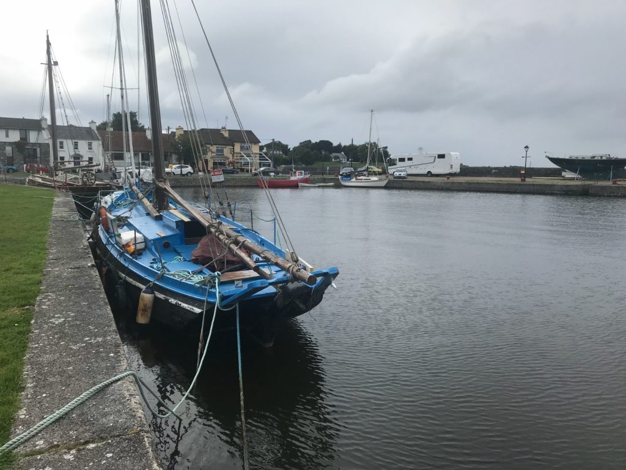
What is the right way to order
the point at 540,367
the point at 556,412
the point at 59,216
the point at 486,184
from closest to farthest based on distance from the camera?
the point at 556,412 < the point at 540,367 < the point at 59,216 < the point at 486,184

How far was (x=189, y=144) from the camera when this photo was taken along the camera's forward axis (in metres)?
77.3

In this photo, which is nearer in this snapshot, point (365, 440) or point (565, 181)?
point (365, 440)

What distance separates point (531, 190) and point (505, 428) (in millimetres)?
54414

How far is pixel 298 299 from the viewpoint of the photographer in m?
9.20

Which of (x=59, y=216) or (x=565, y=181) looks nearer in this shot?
(x=59, y=216)

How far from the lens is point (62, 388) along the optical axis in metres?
5.41

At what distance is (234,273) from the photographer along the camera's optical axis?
9961 mm

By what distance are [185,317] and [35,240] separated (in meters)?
7.27

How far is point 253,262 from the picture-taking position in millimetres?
9367

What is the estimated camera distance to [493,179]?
67438mm

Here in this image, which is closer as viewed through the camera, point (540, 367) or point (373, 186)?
point (540, 367)

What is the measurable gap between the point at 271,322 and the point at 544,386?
5466 millimetres

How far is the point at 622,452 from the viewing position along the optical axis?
696 centimetres

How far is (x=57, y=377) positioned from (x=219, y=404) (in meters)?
2.97

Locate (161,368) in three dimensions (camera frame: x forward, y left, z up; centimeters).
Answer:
(936, 305, -268)

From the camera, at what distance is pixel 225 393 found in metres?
8.34

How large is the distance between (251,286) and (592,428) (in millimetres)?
6120

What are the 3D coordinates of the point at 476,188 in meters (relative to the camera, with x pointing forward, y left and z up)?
(59.91, -21.01, 5.93)

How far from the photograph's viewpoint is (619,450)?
7008 mm

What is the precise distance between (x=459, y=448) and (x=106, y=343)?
549 cm

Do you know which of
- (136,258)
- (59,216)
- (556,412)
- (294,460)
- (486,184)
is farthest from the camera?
(486,184)

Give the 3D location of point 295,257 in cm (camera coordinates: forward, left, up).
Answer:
(921, 34, -45)
